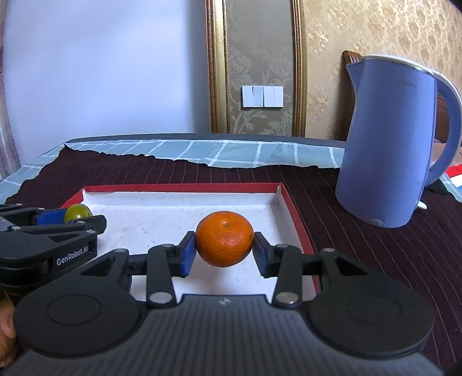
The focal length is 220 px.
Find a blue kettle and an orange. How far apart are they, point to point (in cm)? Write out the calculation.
Blue kettle: at (387, 169), depth: about 21.7 cm
Orange: at (223, 234), depth: about 12.5 cm
Difference across the image: about 21.3 cm
Depth difference = 21.7 - 12.5 = 9.2 cm
Distance = sqrt(difference across the image^2 + depth difference^2) = sqrt(21.3^2 + 9.2^2) = 23.2 cm
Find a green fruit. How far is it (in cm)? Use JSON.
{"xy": [76, 212], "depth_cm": 16.6}
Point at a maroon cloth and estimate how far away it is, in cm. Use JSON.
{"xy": [403, 247], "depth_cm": 19.6}
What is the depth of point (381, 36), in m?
0.717
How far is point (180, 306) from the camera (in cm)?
5.3
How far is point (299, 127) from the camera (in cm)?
86.4
